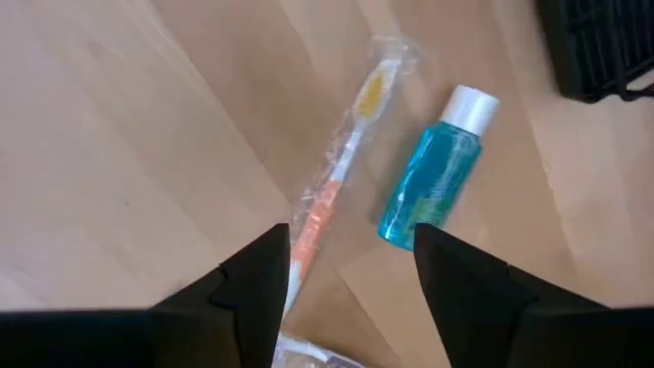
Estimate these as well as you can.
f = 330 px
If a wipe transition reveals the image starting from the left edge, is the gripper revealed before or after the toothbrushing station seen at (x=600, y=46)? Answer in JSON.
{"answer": "before"}

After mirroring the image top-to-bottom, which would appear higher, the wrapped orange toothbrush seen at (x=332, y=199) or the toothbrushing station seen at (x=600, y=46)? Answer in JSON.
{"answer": "the wrapped orange toothbrush"}

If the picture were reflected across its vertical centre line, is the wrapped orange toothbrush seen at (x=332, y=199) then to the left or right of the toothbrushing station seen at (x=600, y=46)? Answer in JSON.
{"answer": "right"}

